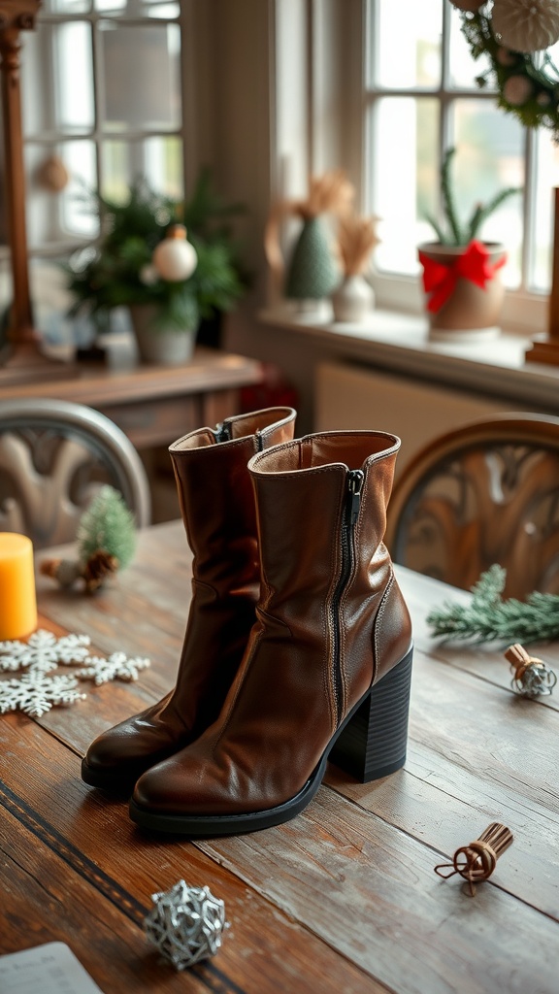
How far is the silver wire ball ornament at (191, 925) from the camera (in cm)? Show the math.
Edge pixels: (149, 940), (223, 902)
Physical size ≈ 5.8 cm
Size in the image = √((223 − 149)² + (940 − 902)²) = 83 px
Focal length ≈ 1120 px
Depth = focal length × physical size ÷ size in the image = 1120 × 5.8 ÷ 83 = 78.3 cm
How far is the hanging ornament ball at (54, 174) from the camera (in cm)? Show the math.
Edge pixels: (41, 163), (66, 186)
Physical size ≈ 7.5 cm
Size in the image = √((66 − 41)² + (186 − 163)²) = 34 px
Depth = focal length × physical size ÷ size in the image = 1120 × 7.5 ÷ 34 = 247.1 cm
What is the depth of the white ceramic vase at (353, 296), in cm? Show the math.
Edge pixels: (354, 276), (353, 323)
Physical size ≈ 10.2 cm
Size in the image = √((354 − 353)² + (323 − 276)²) = 47 px
Depth = focal length × physical size ÷ size in the image = 1120 × 10.2 ÷ 47 = 243.1 cm
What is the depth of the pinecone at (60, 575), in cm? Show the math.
Edge pixels: (40, 572), (81, 572)
Physical size ≈ 5.3 cm
Size in the image = 81 − 40 = 41 px
Depth = focal length × physical size ÷ size in the image = 1120 × 5.3 ÷ 41 = 144.8 cm
